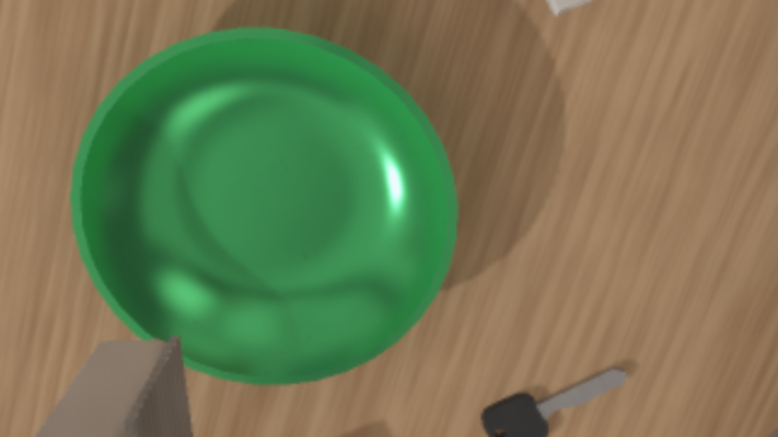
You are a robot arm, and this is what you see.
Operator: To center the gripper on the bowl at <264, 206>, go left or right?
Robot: Left.
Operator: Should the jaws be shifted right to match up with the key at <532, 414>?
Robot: Yep.
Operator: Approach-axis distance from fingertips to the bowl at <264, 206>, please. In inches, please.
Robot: 6.2 inches.
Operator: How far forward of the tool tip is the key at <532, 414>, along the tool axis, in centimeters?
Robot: 15.8 centimeters.
